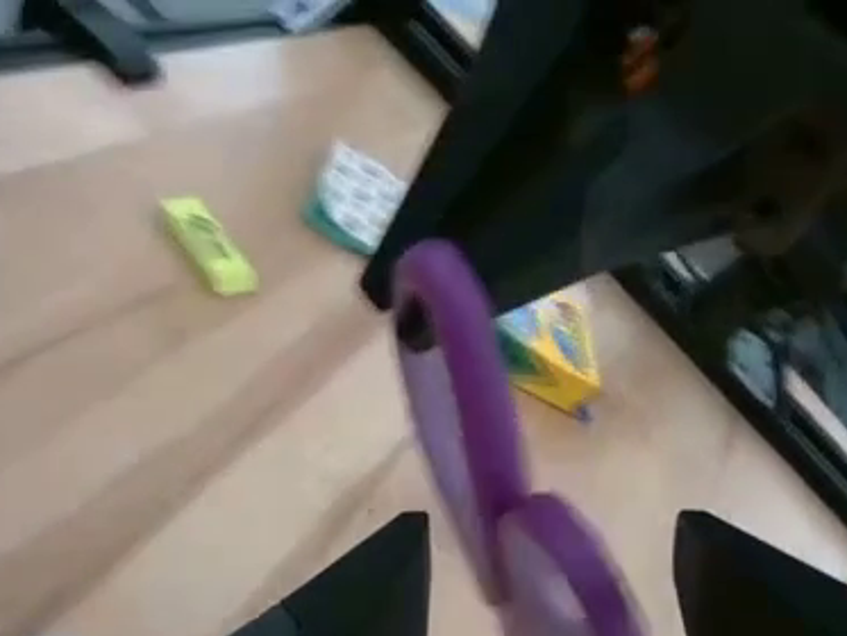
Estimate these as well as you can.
**Question:** The yellow-green crayon box located at (x=546, y=330) stays put while the purple-handled scissors located at (x=555, y=591) is moved to it. Is that move closer to the camera or farther from the camera? Answer in JSON.
**Answer:** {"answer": "farther"}

**Question:** vertically in the picture, does the purple-handled scissors located at (x=555, y=591) go down or up to reach the yellow-green crayon box located at (x=546, y=330)? Answer in JSON.
**Answer:** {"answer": "up"}

